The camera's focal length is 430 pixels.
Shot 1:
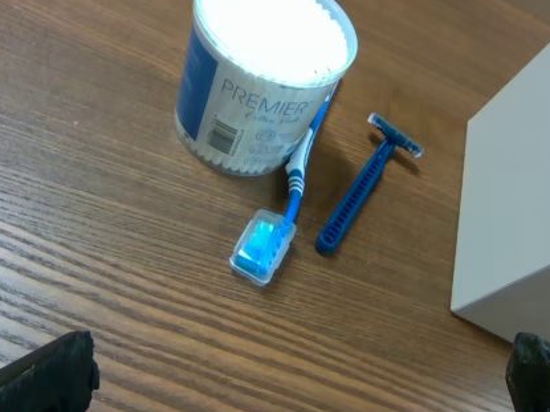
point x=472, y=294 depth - 23.4 cm
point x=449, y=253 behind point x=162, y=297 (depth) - 7.0 cm
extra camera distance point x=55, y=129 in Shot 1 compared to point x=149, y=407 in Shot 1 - 5.0 cm
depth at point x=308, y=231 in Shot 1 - 24.3 cm
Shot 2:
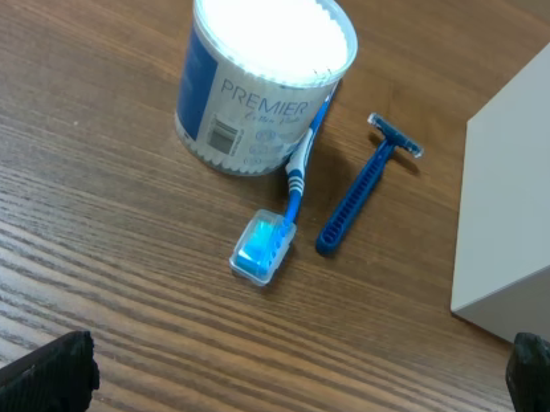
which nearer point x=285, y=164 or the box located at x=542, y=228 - the box located at x=542, y=228
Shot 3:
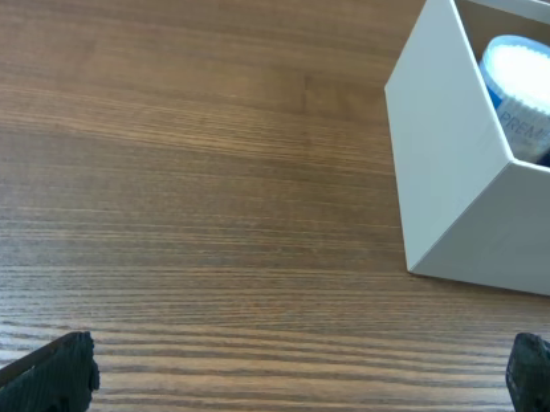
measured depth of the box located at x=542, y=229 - 20.7 cm
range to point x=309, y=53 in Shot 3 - 37.6 cm
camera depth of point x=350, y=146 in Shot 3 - 31.4 cm
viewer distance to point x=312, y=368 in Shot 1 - 20.4 cm
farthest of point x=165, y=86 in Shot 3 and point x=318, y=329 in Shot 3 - point x=165, y=86 in Shot 3
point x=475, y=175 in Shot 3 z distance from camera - 19.9 cm
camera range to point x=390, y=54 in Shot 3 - 40.1 cm
